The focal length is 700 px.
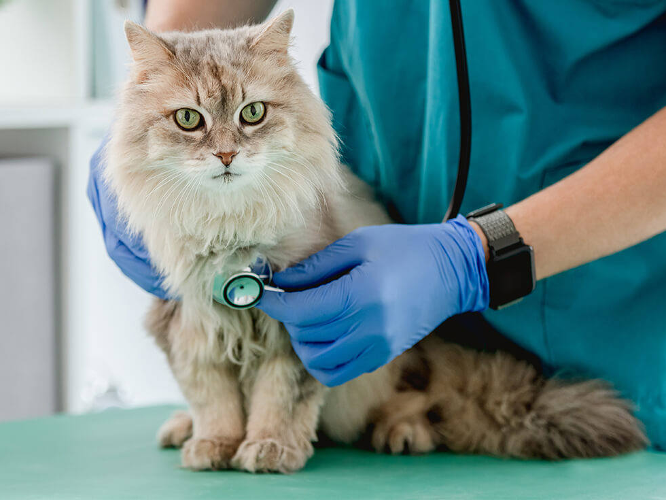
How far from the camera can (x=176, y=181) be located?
98cm

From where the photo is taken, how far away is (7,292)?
2.13 metres

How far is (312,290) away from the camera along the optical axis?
1.02 m

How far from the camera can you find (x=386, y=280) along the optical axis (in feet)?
3.40

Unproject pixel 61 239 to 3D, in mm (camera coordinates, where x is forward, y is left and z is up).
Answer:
(2257, 880, 33)

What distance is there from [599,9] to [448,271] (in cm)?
48

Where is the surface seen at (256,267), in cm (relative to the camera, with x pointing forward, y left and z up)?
(103, 11, -3)

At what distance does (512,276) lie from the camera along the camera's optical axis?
41.2 inches

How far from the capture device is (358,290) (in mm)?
1029

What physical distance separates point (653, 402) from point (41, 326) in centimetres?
178

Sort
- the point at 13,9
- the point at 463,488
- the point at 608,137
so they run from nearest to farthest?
the point at 463,488 → the point at 608,137 → the point at 13,9

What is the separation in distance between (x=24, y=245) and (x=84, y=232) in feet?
0.60

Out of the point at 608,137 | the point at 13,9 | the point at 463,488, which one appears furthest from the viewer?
the point at 13,9

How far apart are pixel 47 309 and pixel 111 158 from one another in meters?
1.33

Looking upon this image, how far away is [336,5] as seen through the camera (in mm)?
1324

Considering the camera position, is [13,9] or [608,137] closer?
[608,137]

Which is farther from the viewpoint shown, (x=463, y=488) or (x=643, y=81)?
(x=643, y=81)

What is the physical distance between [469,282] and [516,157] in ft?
0.81

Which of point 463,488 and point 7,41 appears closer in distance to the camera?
point 463,488

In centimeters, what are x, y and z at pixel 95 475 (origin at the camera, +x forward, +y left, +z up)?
(105, 36, -34)

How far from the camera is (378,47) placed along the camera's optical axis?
4.14 ft

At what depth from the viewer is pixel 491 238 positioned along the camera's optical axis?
106 centimetres

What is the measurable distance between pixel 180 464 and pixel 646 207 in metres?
0.81
